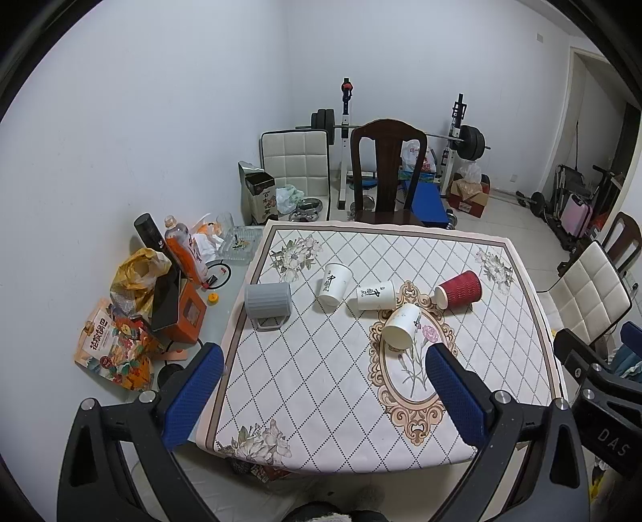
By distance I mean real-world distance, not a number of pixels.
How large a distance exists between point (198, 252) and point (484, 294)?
83.3 centimetres

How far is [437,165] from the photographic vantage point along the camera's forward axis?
6.888 feet

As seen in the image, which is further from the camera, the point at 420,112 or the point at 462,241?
the point at 420,112

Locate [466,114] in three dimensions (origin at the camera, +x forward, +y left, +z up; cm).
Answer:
(171.3, -138.7, 152.4)

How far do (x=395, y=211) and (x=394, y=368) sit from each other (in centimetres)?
113.7

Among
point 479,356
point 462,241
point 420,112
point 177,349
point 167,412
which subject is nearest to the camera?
point 167,412

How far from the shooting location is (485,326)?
1.736 ft

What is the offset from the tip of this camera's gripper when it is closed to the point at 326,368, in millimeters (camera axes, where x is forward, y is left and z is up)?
(366, -9, -169)

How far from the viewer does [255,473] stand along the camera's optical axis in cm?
54.2

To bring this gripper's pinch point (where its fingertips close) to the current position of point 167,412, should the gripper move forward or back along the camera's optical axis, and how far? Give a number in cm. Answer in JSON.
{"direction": "back", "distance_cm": 6.7}

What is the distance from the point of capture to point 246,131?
3.587 feet

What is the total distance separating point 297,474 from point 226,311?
530 mm

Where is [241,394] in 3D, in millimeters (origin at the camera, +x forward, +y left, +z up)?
(457, 171, -259)

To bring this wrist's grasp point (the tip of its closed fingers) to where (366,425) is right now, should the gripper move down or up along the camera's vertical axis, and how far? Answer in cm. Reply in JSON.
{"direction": "down", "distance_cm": 26.4}

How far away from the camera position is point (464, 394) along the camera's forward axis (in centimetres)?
7.6

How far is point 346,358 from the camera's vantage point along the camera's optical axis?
1.672 feet

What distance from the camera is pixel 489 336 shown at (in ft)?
1.68

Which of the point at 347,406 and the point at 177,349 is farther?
the point at 177,349

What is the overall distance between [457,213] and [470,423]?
2404mm

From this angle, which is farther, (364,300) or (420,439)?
(364,300)

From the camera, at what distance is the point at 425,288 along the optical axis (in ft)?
2.04

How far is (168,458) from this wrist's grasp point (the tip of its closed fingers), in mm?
98

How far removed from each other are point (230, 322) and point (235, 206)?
2.390 feet

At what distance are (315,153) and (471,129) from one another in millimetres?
1430

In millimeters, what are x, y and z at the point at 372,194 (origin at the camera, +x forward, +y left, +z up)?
(2205, -469, 729)

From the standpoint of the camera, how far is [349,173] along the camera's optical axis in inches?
94.95

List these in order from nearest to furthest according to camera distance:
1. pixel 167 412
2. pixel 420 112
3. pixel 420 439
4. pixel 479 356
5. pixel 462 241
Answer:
pixel 167 412, pixel 420 439, pixel 479 356, pixel 462 241, pixel 420 112
